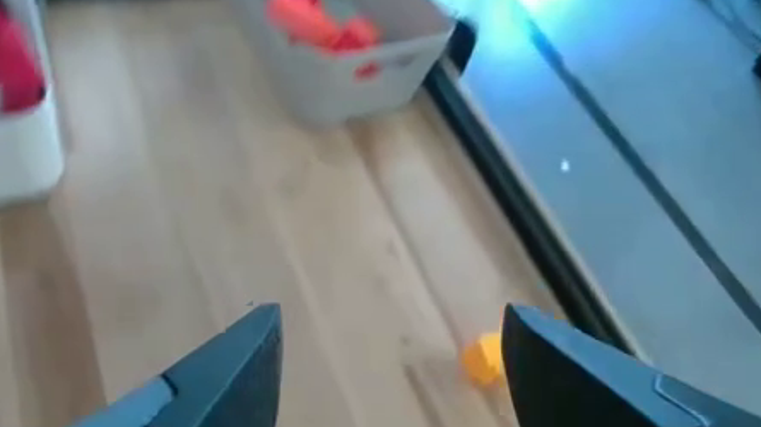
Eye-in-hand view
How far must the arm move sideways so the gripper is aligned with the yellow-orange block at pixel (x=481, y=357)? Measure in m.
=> Around 0.077 m to the right.
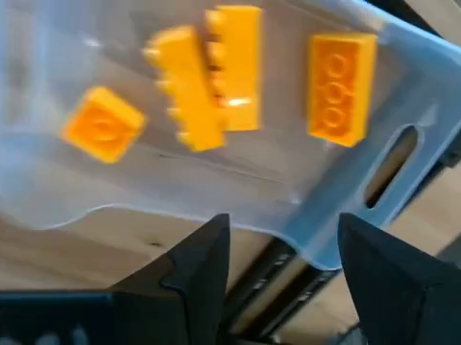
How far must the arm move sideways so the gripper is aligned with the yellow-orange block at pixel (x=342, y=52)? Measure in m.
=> Around 0.038 m to the right.
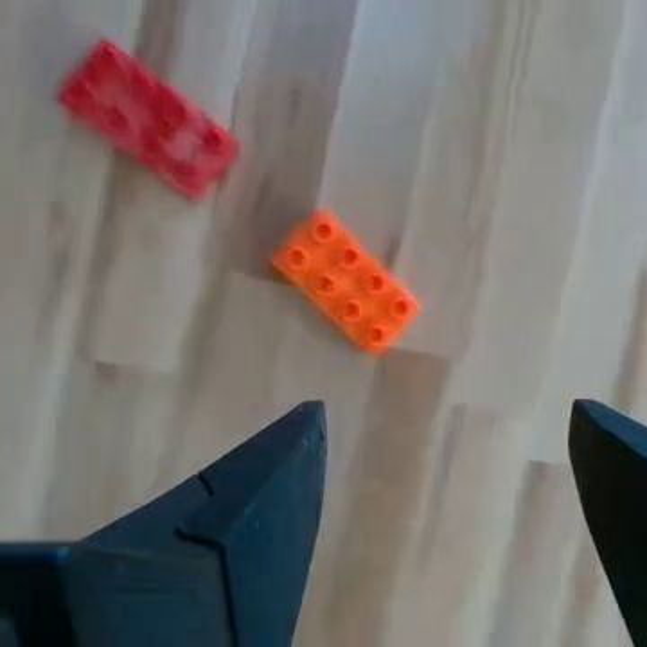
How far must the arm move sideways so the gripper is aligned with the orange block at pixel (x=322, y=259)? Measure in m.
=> Around 0.043 m to the left.
